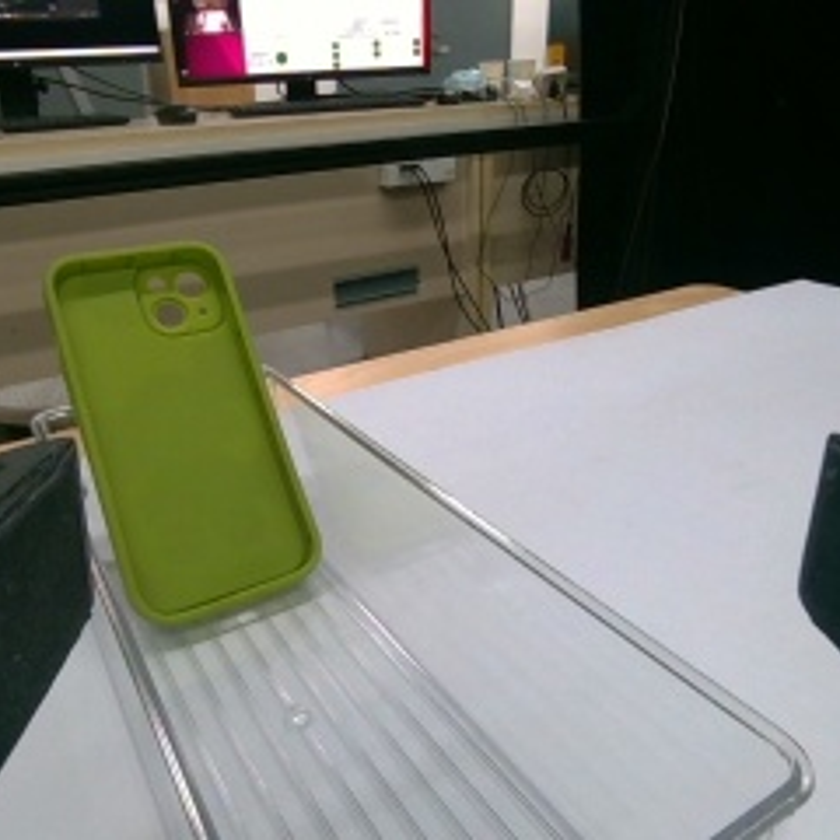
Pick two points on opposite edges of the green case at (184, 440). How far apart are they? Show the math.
True size ≈ 15.4 cm
Edge pixels: (127, 254), (235, 606)
Apparent size = √((235 − 127)² + (606 − 254)²) = 368 px
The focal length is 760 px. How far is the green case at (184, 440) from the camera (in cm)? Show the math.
Distance = focal length × true size ÷ apparent size = 760 × 15.4 ÷ 368 = 31.8 cm
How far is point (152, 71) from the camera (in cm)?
191.9
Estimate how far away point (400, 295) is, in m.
1.72
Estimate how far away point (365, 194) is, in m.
1.59
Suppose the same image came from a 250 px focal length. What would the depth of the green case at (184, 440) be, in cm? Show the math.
Distance = focal length × true size ÷ apparent size = 250 × 15.4 ÷ 368 = 10.5 cm
